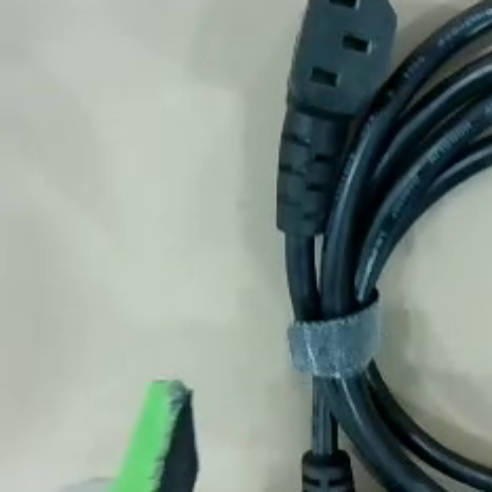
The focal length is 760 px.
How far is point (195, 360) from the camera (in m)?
0.196
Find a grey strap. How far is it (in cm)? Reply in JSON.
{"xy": [336, 349], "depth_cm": 16.5}
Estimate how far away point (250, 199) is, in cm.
18.0
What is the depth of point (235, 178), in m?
0.178
